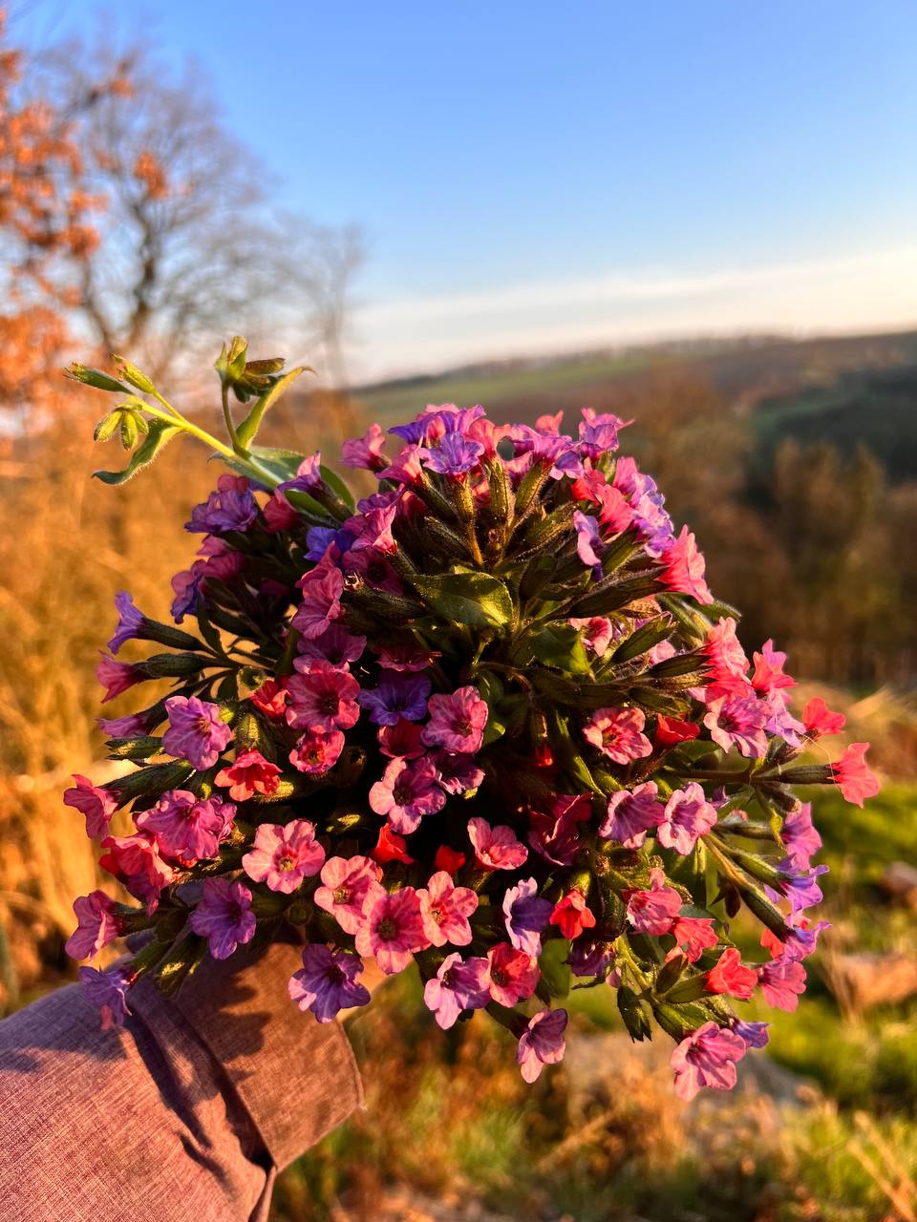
- Planning a pinch grasp on the pulmonaria flower at pixel (187,824): how wide is it in inches?
- Just about 0.8 inches.
- Wider than 3 inches? I mean the bouquet of flowers at pixel (457,736). Reply YES or NO.
- YES
- The green leaf at pixel (467,599) width in inches?
- 0.4 inches or so.
- how wide the pink flower at pixel (707,1060) is in inches?
- About 0.6 inches across.
